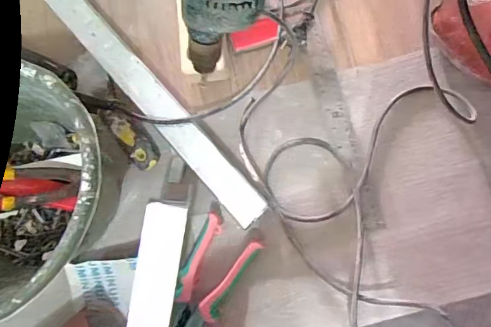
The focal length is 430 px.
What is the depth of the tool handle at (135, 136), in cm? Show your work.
Endpoints: (109, 110), (149, 170)
Actual span ≈ 9.1 cm
Span in pixels = √((149 - 109)² + (170 - 110)²) = 72 px
Distance from the camera = focal length · actual span / span in pixels = 430 · 9.1 / 72 = 54.3 cm
